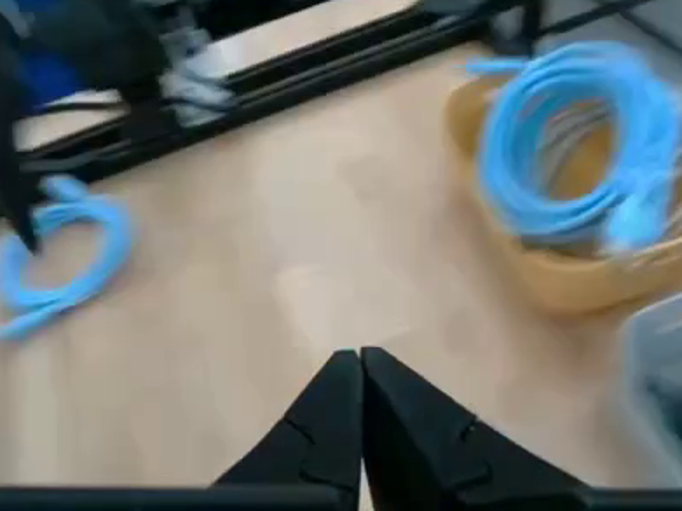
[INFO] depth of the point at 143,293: 48.4 centimetres
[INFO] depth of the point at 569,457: 35.4 centimetres
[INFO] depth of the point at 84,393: 42.8 centimetres
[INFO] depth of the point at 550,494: 4.0 centimetres
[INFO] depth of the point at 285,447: 6.5 centimetres
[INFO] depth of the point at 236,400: 40.8 centimetres
